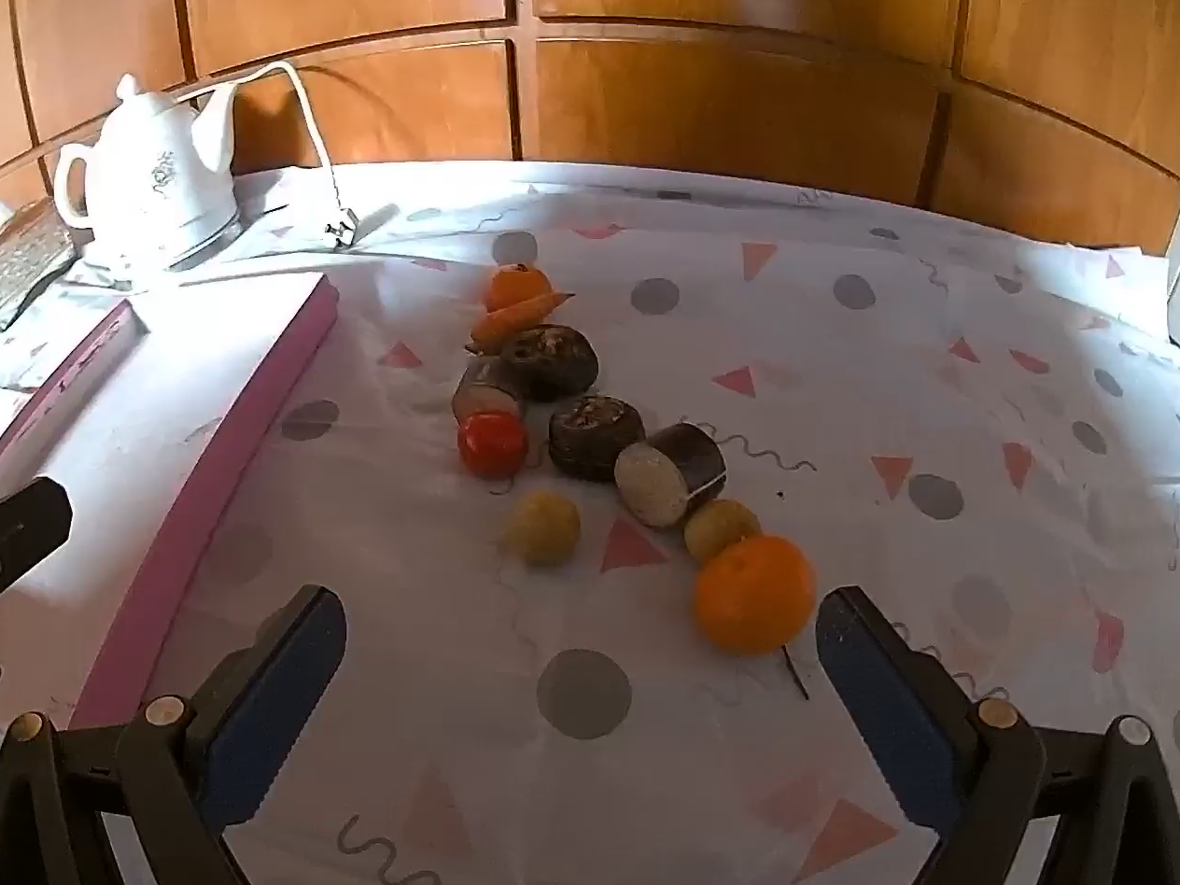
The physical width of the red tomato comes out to 0.029 m.
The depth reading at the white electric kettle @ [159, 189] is 0.360 m.
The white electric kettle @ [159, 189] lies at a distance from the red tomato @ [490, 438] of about 0.397 m.
